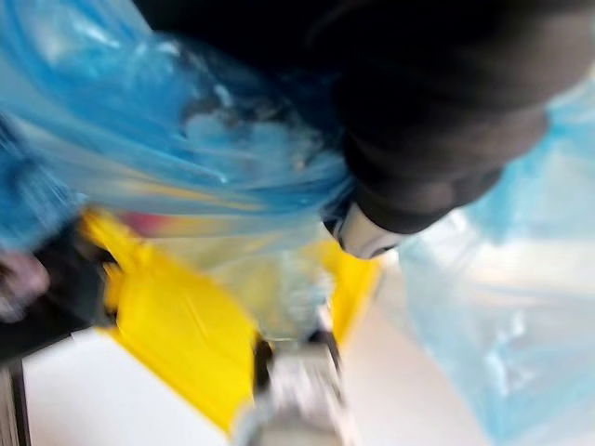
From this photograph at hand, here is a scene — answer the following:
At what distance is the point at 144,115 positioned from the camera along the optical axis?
83mm

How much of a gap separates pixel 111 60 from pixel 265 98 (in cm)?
5.0

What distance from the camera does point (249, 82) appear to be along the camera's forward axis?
0.069 meters

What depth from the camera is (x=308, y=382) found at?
148 mm

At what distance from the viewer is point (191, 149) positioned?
0.085 metres

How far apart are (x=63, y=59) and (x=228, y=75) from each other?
61mm

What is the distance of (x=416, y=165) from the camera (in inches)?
2.24

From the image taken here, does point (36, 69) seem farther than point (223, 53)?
Yes

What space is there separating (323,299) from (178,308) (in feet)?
0.798

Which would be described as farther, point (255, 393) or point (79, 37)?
point (255, 393)

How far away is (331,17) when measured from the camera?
0.169 ft

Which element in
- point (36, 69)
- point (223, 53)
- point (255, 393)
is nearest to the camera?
point (223, 53)

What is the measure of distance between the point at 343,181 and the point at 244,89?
0.037 meters

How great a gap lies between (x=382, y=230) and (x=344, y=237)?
1.9cm

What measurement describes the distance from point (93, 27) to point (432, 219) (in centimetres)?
11.3

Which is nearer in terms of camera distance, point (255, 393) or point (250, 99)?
point (250, 99)

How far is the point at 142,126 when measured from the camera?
8.5 cm

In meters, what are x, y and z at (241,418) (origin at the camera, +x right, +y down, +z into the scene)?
(-0.035, 0.101, 0.150)

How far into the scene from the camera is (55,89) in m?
0.089

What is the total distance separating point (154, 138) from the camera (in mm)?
86

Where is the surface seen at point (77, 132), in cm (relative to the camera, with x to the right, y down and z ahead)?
(-7.7, -3.3, 9.5)

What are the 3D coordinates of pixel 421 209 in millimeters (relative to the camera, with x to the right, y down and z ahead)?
(29, -5, 70)

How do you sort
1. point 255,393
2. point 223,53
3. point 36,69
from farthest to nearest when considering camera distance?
point 255,393, point 36,69, point 223,53
